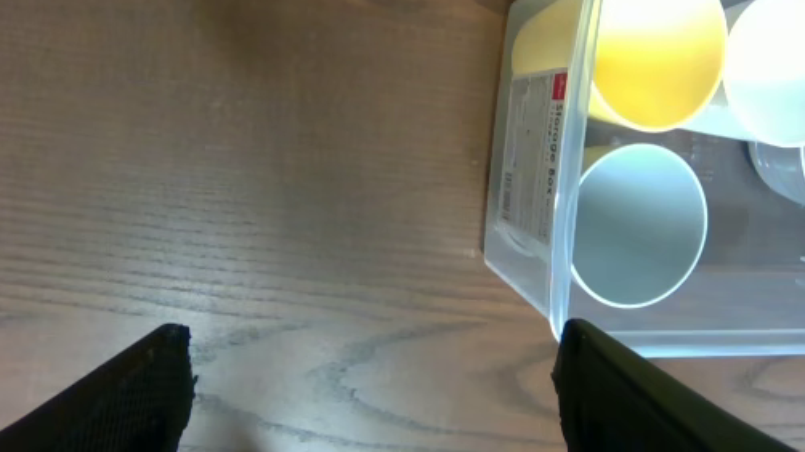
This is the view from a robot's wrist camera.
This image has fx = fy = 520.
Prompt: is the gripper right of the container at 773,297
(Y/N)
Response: N.

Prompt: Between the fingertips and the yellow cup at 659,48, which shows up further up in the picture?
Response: The yellow cup at 659,48.

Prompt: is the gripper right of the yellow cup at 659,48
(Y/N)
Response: N.

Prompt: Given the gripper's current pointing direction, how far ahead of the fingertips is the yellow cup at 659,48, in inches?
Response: 6.9 inches forward.

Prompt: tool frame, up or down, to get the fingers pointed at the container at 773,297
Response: Down.

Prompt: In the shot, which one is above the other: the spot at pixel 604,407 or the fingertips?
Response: The fingertips.

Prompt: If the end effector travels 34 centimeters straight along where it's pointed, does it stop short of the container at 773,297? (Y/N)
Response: N.

